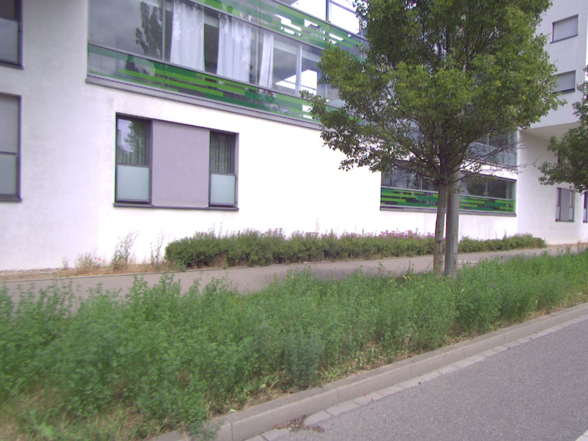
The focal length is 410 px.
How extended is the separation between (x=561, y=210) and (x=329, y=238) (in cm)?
2307

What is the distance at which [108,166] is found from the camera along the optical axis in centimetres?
1063

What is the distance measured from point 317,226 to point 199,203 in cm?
446

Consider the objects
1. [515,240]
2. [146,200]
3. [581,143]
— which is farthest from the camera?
[515,240]

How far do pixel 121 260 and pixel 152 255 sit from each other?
0.72m

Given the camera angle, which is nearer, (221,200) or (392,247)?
(221,200)

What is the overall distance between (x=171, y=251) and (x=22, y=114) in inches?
172

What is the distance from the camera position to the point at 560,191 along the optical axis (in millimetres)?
28075

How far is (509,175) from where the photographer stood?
23167 mm

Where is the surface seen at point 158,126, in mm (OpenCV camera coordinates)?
(-3693, -2465, 11390)

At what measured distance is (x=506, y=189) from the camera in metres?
26.4

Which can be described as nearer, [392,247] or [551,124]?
[392,247]

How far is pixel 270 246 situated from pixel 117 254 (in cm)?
401

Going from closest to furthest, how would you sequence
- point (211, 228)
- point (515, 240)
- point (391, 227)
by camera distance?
point (211, 228) → point (391, 227) → point (515, 240)

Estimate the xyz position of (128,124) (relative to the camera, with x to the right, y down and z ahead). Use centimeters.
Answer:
(-445, -249, 1130)

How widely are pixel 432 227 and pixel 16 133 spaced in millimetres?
15893

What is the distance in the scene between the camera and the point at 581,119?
13.5m

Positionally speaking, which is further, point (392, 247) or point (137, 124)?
point (392, 247)

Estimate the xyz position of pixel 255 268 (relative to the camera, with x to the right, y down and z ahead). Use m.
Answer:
(-1.02, 1.25, 11.09)

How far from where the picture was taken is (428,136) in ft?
22.4

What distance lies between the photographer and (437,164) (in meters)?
7.55

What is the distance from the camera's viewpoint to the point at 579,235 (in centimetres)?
2998

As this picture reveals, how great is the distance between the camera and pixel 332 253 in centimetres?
1318
